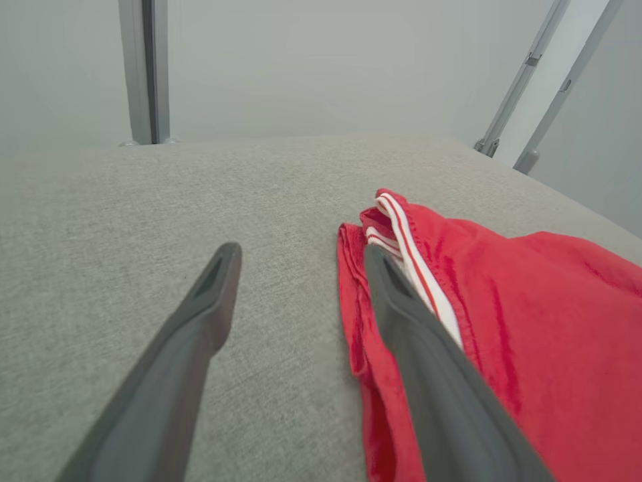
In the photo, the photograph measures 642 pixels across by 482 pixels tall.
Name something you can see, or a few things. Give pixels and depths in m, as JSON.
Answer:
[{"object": "garment", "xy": [555, 322], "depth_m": 0.183}]

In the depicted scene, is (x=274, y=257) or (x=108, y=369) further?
(x=274, y=257)

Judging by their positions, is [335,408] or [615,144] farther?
[615,144]

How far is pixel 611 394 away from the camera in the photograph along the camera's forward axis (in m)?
0.16

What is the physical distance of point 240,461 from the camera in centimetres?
11.4

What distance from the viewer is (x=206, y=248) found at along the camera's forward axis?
0.623 ft

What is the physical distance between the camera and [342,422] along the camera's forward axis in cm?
13.3

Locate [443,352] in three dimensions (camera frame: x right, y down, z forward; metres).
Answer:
(0.026, 0.023, 0.070)

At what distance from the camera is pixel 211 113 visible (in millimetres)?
597

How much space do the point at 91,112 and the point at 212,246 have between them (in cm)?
46.4

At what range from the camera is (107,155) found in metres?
0.26

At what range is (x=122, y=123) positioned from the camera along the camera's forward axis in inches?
20.58

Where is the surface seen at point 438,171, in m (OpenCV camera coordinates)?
(0.134, -0.079, 0.377)

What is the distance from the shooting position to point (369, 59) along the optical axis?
27.43 inches

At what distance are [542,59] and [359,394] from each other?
3.940ft

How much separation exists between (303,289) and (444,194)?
20.8 cm

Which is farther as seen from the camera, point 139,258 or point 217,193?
point 217,193

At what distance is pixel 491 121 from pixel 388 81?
1.649 feet
